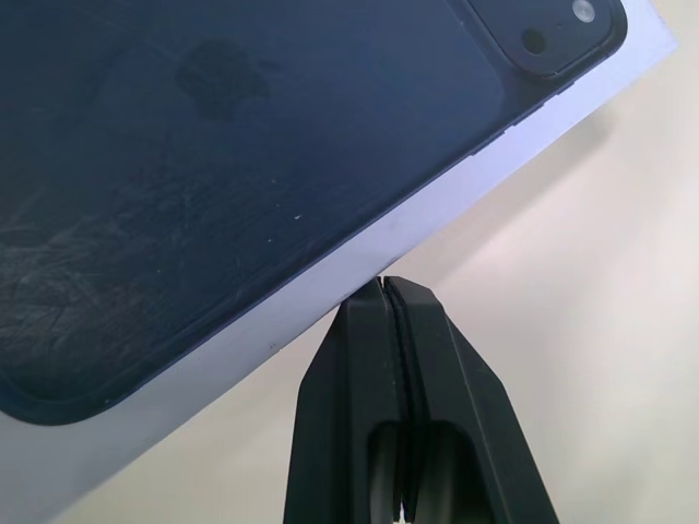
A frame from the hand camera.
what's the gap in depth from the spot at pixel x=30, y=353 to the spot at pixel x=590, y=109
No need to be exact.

3 centimetres

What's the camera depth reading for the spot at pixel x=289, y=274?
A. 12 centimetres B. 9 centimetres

B. 9 centimetres

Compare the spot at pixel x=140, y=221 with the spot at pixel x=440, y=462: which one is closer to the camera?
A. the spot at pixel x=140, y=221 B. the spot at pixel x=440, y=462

B. the spot at pixel x=440, y=462

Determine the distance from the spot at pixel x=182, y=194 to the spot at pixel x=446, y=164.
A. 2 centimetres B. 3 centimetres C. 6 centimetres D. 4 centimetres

C. 6 centimetres

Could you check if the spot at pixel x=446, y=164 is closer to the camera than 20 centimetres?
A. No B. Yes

B. Yes

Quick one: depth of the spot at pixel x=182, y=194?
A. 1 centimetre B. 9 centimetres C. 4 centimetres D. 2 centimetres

B. 9 centimetres

